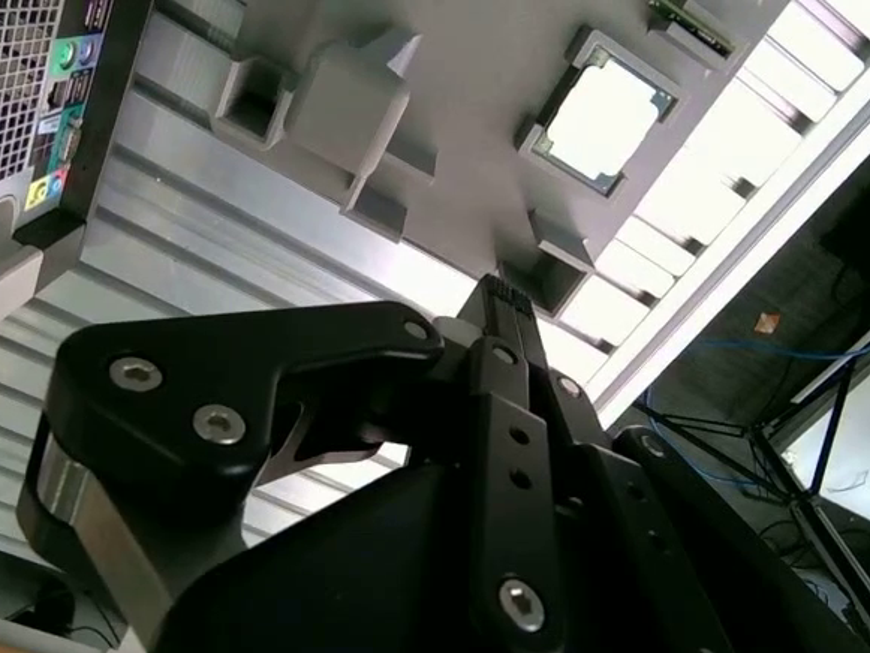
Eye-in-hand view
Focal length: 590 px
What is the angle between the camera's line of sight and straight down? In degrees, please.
29°
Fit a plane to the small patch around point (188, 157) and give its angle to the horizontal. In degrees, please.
0°
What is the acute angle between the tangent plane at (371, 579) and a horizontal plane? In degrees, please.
87°
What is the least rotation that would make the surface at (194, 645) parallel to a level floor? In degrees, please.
85°
